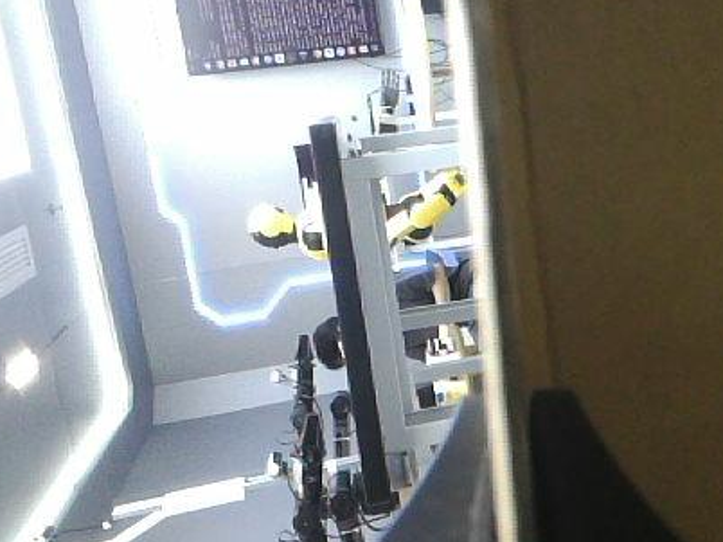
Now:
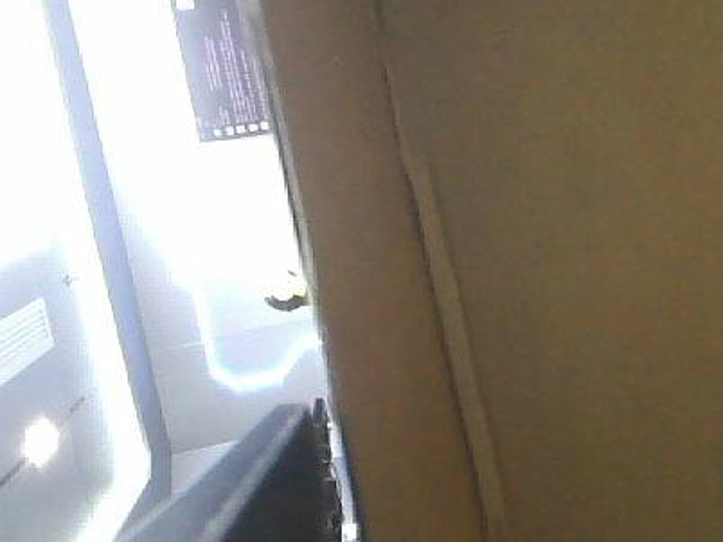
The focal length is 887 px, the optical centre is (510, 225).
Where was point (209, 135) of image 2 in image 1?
[198, 69]
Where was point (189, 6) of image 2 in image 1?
out of view
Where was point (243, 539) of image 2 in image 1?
on the gripper
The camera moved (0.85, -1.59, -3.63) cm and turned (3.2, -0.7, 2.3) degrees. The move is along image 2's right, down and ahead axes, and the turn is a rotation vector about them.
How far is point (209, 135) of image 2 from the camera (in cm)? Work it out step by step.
In image 1: (198, 69)
Lens distortion: small
Corrected for the turn = (198, 69) rotated by (-3.2, 0.7, -2.3) degrees = (208, 132)
Shift in y = 132 - 135 = -3 px, too small to triangulate
Estimated depth ~ 417.8 cm
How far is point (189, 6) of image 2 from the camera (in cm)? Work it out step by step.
In image 1: out of view, so can't triangulate
Estimated depth ~ 420.2 cm
